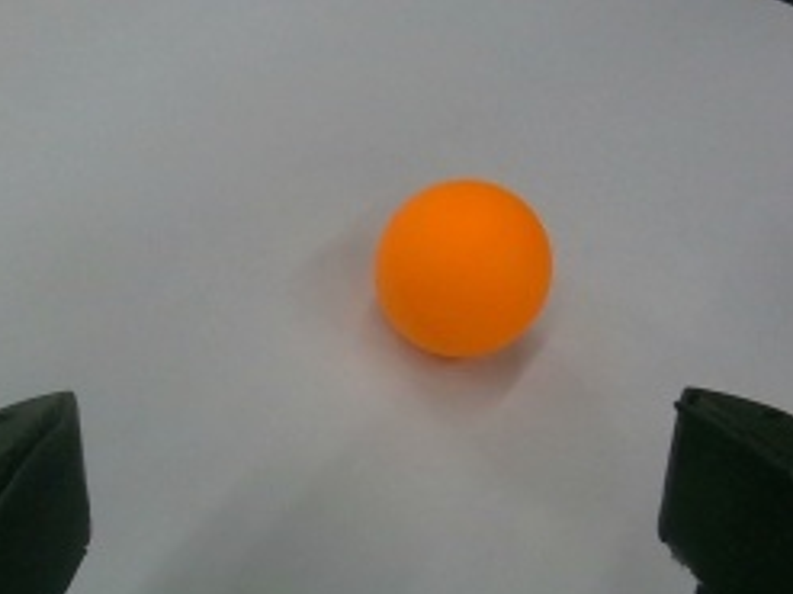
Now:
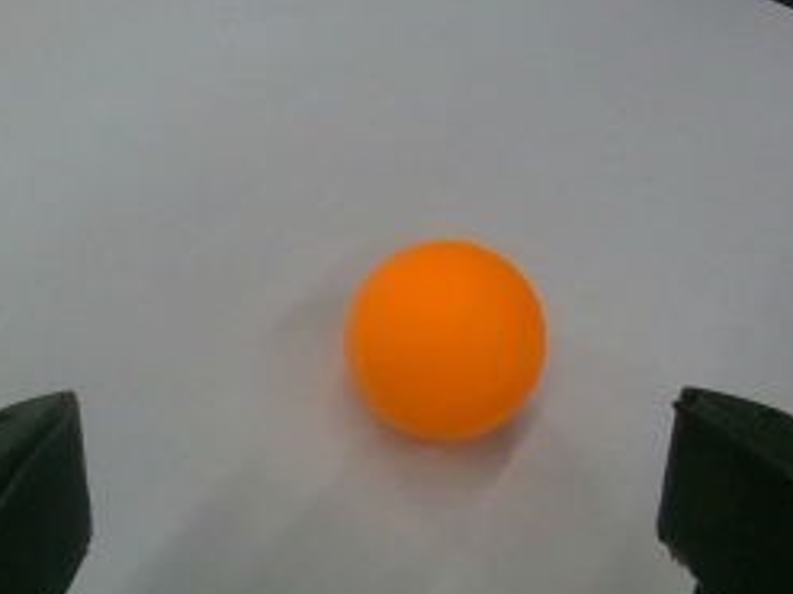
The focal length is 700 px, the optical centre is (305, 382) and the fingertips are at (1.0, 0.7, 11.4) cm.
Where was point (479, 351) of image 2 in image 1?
[496, 272]
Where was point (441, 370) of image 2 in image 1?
[462, 290]
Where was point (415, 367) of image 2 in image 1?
[440, 288]
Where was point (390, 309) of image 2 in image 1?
[416, 240]
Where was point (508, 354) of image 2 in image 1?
[521, 277]
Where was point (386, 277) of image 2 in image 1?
[414, 212]
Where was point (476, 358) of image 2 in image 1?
[493, 278]
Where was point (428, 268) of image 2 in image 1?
[451, 202]
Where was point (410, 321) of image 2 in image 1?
[435, 248]
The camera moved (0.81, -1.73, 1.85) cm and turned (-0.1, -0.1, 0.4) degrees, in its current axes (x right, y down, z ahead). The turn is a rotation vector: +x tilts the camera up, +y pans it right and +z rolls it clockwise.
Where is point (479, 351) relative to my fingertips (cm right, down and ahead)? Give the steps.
In image 1: (496, 272)
Lens distortion: small
Corrected for the turn = (496, 272) rotated by (0.1, 0.1, -0.4) degrees = (497, 269)
Disparity in y = 269 − 351 = -82 px
Pixels from centre = 269 − 382 = -113 px
Depth = (focal length × move down − pixels from centre × move ahead) / disparity = (700 × (-1.73) − (-113) × 1.85) / (-82) = (-1211 − (-209.05)) / (-82) = -1001.95 / (-82) = 12.2 cm
Right of the camera = (x − centre x) × depth / focal length = (479 − 305) × 12.2 / 700 = 3.0 cm
Down from the camera = (y − centre y) × depth / focal length = (351 − 382) × 12.2 / 700 = -0.5 cm
From the fingertips = (right, down, depth) − fingertips = (3.0, -0.5, 12.2) − (1.0, 0.7, 11.4) = (2.0, -1.2, 0.8) cm
Between the fingers? maybe
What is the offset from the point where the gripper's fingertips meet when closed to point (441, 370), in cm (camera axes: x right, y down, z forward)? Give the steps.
In image 1: (462, 290)
Lens distortion: small
Corrected for the turn = (462, 290) rotated by (0.1, 0.1, -0.4) degrees = (463, 288)
Disparity in y = 288 − 370 = -82 px
Pixels from centre = 288 − 382 = -94 px
Depth = (focal length × move down − pixels from centre × move ahead) / disparity = (700 × (-1.73) − (-94) × 1.85) / (-82) = (-1211 − (-173.9)) / (-82) = -1037.1 / (-82) = 12.6 cm
Right of the camera = (x − centre x) × depth / focal length = (441 − 305) × 12.6 / 700 = 2.4 cm
Down from the camera = (y − centre y) × depth / focal length = (370 − 382) × 12.6 / 700 = -0.2 cm
From the fingertips = (right, down, depth) − fingertips = (2.4, -0.2, 12.6) − (1.0, 0.7, 11.4) = (1.4, -0.9, 1.2) cm
Between the fingers? no
